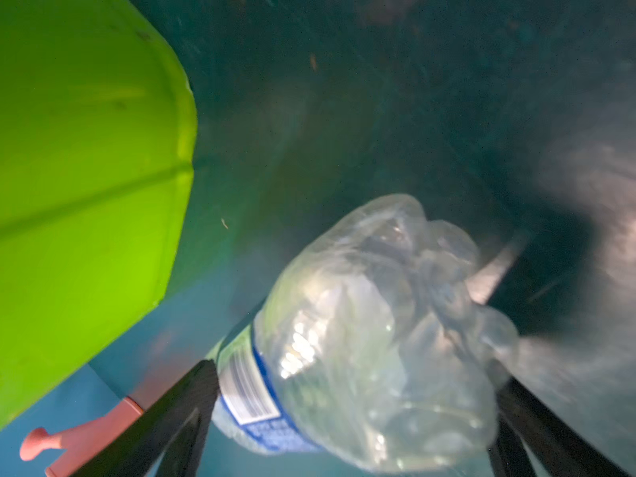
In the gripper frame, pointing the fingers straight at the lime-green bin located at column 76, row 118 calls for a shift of 78 millimeters to the left and 77 millimeters up.
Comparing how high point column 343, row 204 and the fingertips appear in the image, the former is higher.
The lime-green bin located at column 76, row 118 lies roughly 112 millimeters from the fingertips.
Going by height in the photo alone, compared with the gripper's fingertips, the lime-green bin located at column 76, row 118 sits higher.
